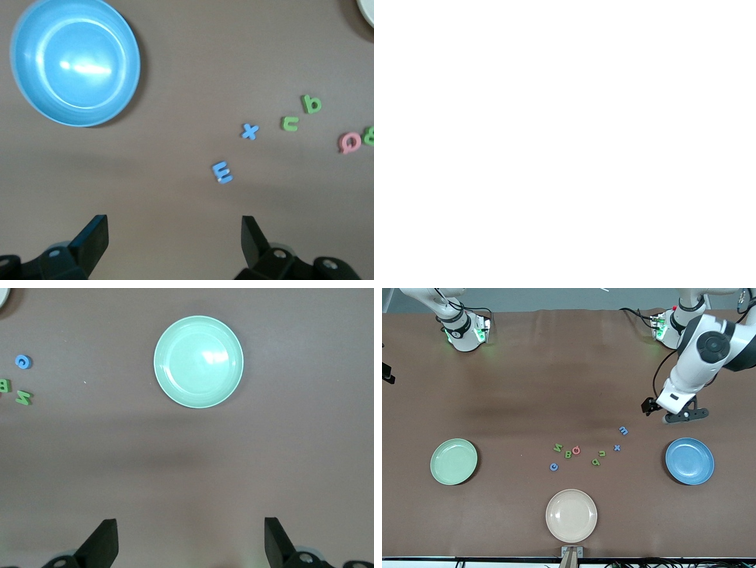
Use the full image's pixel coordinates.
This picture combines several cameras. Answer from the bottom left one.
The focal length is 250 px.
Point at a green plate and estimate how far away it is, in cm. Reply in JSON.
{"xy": [198, 362], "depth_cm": 56.9}
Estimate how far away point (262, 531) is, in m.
0.653
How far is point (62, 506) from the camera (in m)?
0.664
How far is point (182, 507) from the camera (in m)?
0.649
